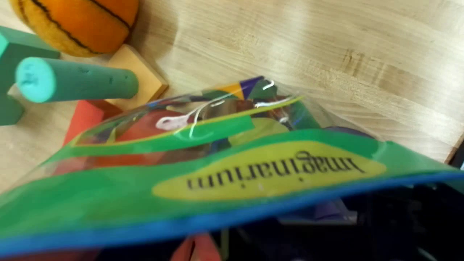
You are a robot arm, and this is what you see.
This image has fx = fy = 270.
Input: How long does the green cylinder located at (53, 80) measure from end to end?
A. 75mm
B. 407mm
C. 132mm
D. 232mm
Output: C.
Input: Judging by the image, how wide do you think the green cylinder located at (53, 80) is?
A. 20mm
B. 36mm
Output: B.
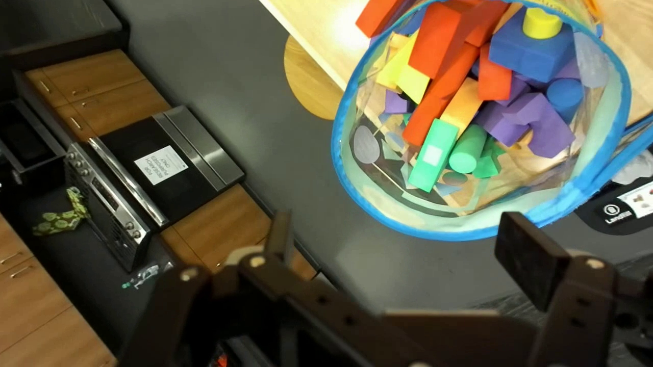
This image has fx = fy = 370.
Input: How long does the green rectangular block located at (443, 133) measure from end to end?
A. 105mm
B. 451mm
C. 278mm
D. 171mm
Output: A.
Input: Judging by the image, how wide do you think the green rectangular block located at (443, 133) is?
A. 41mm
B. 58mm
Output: A.
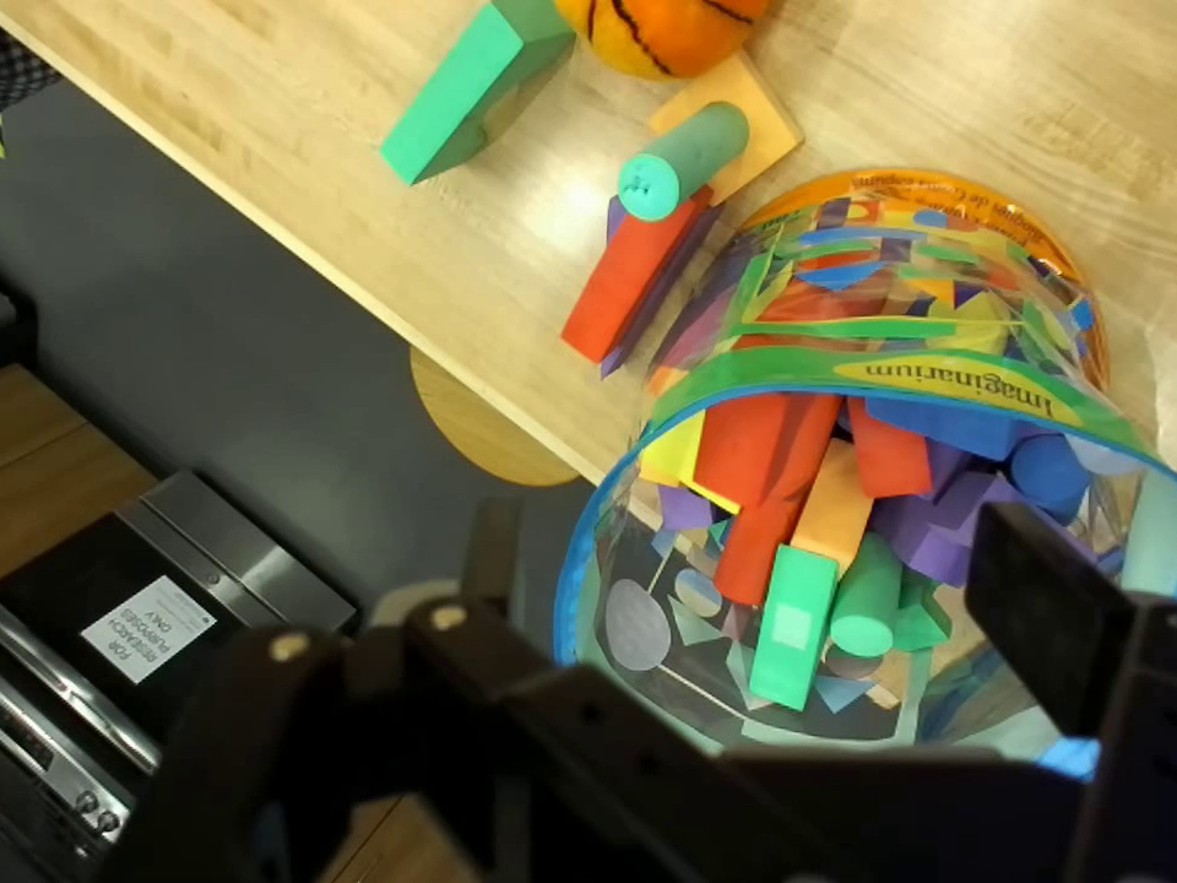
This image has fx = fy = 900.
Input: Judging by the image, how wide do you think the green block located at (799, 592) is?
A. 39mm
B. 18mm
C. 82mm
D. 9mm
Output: A.
